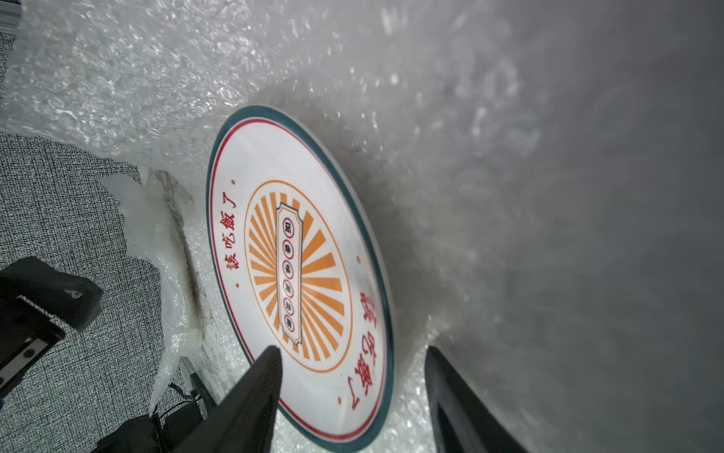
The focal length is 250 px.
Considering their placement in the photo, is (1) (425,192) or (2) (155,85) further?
(2) (155,85)

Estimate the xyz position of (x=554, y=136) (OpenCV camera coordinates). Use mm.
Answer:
(48, -19, 60)

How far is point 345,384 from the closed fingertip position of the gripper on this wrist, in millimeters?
51

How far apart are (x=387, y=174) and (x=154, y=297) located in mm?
847

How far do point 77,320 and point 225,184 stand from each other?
148mm

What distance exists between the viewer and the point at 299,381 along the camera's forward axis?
170 mm

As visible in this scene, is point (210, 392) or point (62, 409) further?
point (62, 409)

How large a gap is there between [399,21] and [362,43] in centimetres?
1.6

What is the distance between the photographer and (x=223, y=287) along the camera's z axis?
8.66 inches

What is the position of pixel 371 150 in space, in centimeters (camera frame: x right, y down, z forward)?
(0.7, -2.5, 9.9)

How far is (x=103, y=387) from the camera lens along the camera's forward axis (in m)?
0.63

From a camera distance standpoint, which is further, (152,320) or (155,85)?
(152,320)

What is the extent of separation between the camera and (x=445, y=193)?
8.2 cm

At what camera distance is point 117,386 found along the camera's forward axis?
64.3cm

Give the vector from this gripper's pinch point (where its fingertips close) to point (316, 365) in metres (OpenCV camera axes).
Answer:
(-0.023, 0.033, 0.060)

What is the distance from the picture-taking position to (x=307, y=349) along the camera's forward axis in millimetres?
161

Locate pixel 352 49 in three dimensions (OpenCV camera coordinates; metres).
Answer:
(0.000, -0.060, 0.095)

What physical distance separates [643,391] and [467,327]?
39mm

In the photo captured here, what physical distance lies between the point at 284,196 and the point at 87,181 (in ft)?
2.53

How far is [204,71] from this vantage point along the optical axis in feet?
0.51

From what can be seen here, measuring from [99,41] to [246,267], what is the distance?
0.15 metres

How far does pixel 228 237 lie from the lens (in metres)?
0.20

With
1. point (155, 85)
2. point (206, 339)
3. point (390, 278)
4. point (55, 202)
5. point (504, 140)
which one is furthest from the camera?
point (55, 202)

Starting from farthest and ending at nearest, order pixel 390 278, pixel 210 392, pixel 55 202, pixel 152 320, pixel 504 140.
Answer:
pixel 152 320
pixel 55 202
pixel 210 392
pixel 390 278
pixel 504 140

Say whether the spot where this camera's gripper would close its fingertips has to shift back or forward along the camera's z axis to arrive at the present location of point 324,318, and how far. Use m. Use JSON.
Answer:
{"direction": "forward", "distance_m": 0.046}

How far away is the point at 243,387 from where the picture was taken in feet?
0.24

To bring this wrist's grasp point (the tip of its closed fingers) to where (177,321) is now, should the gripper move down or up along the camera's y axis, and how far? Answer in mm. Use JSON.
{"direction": "down", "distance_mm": 91}
